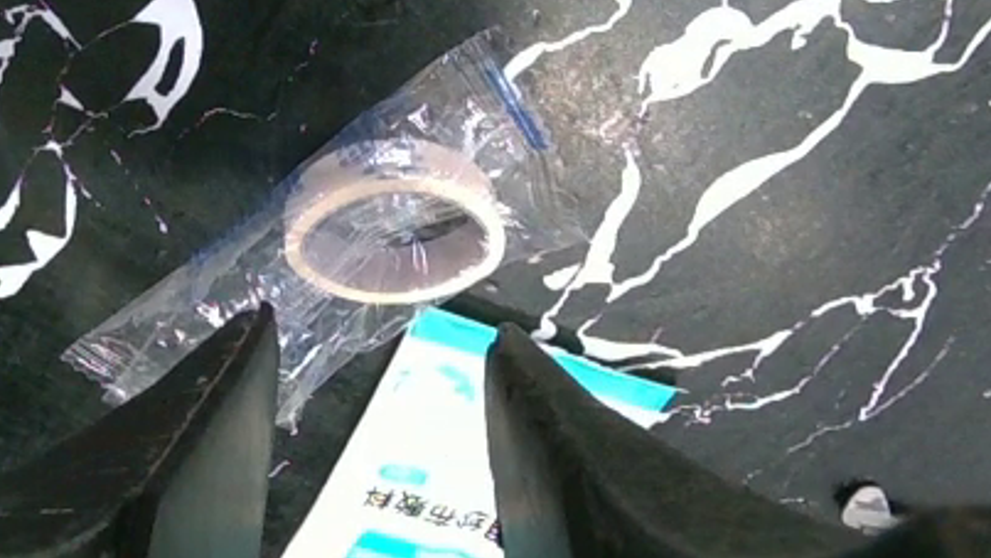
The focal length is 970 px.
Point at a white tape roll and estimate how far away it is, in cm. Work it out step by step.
Location: (392, 220)
Opposite edges: (286, 222), (502, 222)
Span in the image = 502 − 286 = 216 px
True span ≈ 3.7 cm
Depth = focal length × true span ÷ span in the image = 970 × 3.7 ÷ 216 = 16.6 cm
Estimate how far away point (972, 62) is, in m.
0.164
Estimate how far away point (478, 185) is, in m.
0.164
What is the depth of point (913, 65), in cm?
16.4
